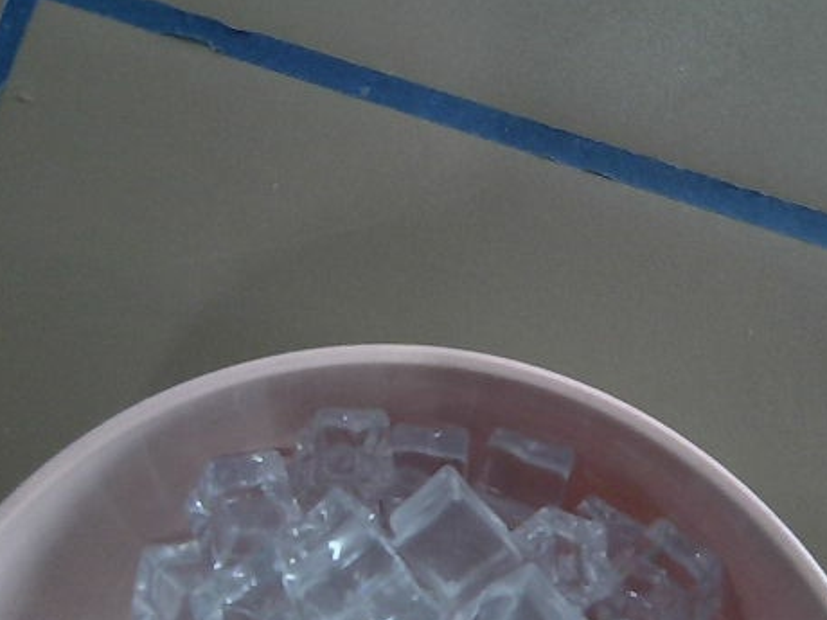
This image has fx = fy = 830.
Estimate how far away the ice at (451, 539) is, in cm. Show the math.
Actual size: about 2.5 cm
Edges: (414, 494), (485, 580)
Apparent size = sqrt((485 - 414)^2 + (580 - 494)^2) = 112 px
Depth = focal length * actual size / apparent size = 830 * 2.5 / 112 = 18.5 cm
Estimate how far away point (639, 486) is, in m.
0.20
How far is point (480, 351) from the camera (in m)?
0.26
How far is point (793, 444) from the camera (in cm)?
25.1
